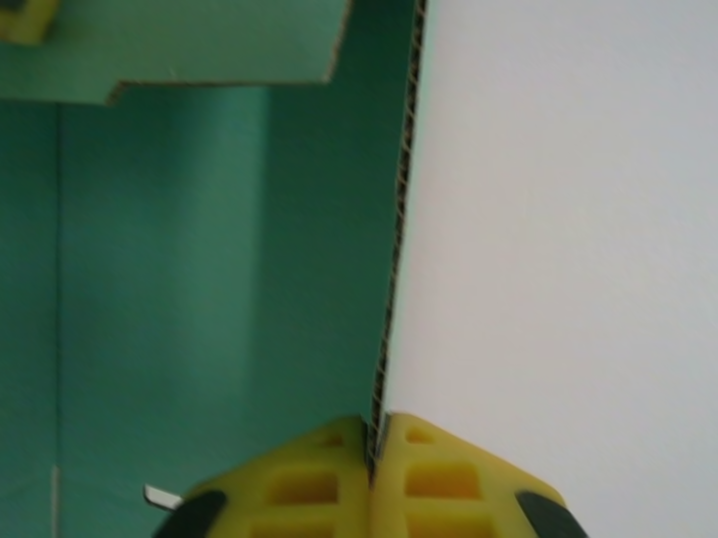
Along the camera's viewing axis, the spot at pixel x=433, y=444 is 8 cm out.
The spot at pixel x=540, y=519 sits 6 cm from the camera.
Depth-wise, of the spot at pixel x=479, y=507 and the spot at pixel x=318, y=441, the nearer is the spot at pixel x=479, y=507.
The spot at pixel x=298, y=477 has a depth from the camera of 7 cm.
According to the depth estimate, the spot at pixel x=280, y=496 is 7 cm from the camera.
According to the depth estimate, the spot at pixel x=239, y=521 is 6 cm from the camera.
